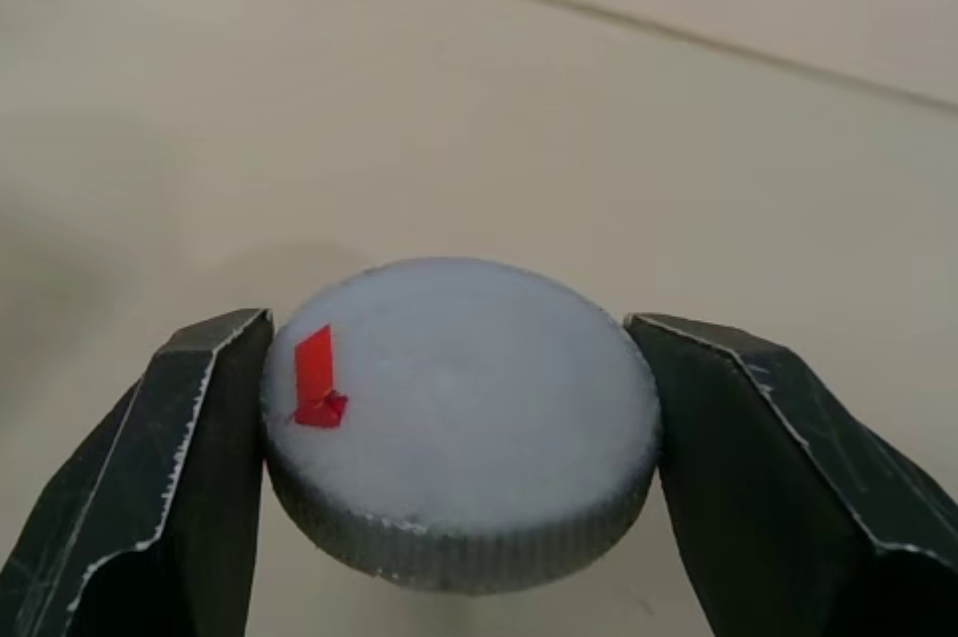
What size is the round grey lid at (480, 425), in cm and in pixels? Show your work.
Physical span ≈ 4.3 cm
Edges: (265, 425), (660, 425)
Span in pixels = 660 − 265 = 395 px
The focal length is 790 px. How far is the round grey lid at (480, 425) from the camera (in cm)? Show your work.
Distance from the camera = focal length × physical span / span in pixels = 790 × 4.3 / 395 = 8.6 cm
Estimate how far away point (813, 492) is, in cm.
6.3
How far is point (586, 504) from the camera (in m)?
0.076
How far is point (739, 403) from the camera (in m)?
0.073
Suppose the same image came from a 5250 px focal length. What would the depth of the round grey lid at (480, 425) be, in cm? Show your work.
Distance from the camera = focal length × physical span / span in pixels = 5250 × 4.3 / 395 = 57.2 cm
